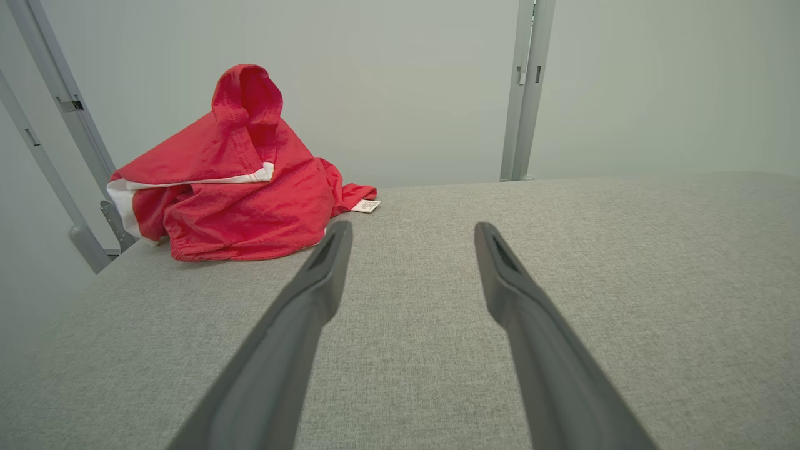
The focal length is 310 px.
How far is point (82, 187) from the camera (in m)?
0.726
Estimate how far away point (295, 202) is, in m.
0.328
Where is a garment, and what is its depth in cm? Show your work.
Pixel: (232, 189)
Opposite edges: (172, 250), (297, 137)
Size in the image = sqrt((297 - 172)^2 + (250 - 137)^2) = 169 px
True size ≈ 18.1 cm
Depth = focal length * true size / size in the image = 310 * 18.1 / 169 = 33.2 cm
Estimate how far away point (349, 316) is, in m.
0.244
